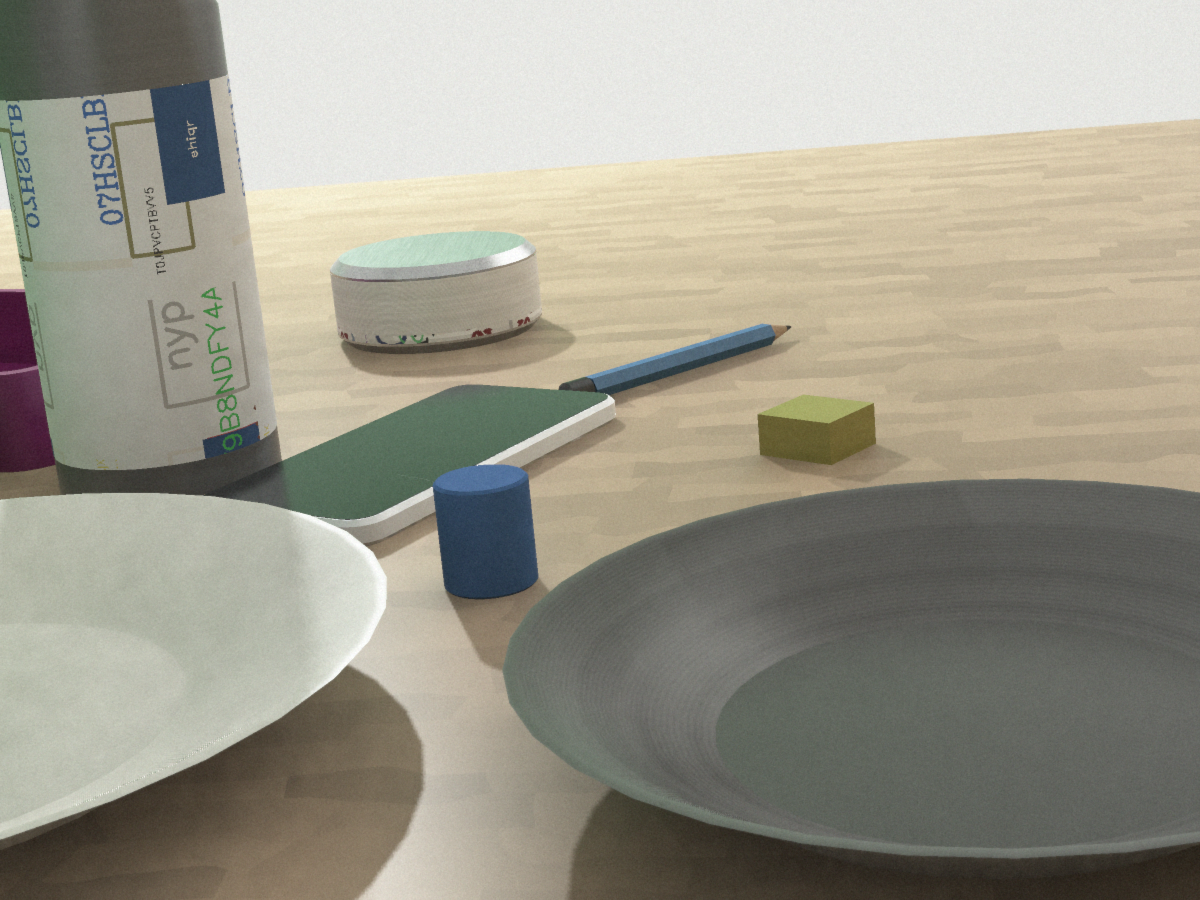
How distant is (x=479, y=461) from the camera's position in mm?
569

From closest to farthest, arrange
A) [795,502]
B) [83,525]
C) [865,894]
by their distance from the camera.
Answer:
1. [865,894]
2. [795,502]
3. [83,525]

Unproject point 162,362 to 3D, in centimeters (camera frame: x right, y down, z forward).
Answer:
(-12.9, -2.6, 56.1)

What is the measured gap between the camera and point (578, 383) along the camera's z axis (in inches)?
25.65

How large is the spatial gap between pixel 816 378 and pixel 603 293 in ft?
0.643

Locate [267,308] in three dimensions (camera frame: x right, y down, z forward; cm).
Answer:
(-15.3, -6.5, 87.3)

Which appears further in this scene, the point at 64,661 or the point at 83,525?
the point at 83,525

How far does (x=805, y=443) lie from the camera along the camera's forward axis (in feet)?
1.857

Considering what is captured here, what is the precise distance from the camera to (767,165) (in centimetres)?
117.9

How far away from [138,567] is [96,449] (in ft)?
0.303

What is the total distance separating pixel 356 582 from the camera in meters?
0.434

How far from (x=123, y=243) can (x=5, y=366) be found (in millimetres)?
260

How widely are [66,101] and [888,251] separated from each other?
440mm

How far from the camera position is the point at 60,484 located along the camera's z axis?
59.0 cm

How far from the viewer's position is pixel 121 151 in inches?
21.39

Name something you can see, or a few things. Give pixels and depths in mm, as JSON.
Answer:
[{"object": "phone", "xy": [417, 448], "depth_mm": 589}, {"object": "block", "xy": [817, 429], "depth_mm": 562}]

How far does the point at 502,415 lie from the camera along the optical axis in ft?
2.029

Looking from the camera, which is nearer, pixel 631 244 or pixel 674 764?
pixel 674 764
